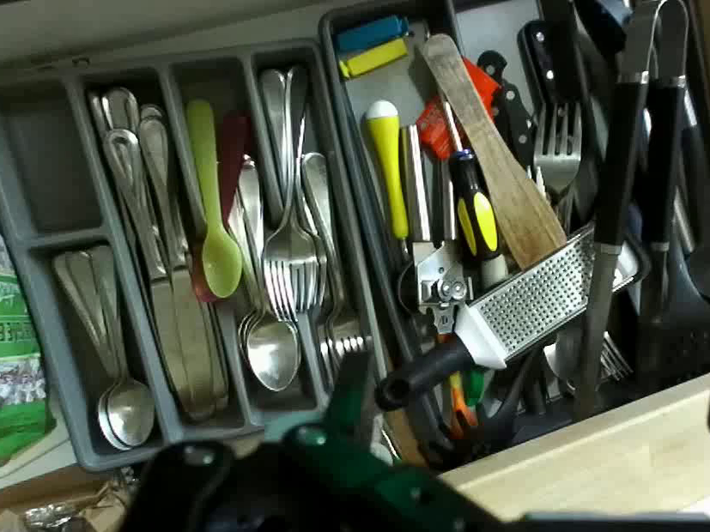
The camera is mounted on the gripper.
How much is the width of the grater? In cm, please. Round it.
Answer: 6cm
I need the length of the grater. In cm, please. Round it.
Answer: 13cm
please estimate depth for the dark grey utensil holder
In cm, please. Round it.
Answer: 49cm
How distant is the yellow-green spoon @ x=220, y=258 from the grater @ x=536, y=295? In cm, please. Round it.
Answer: 27cm
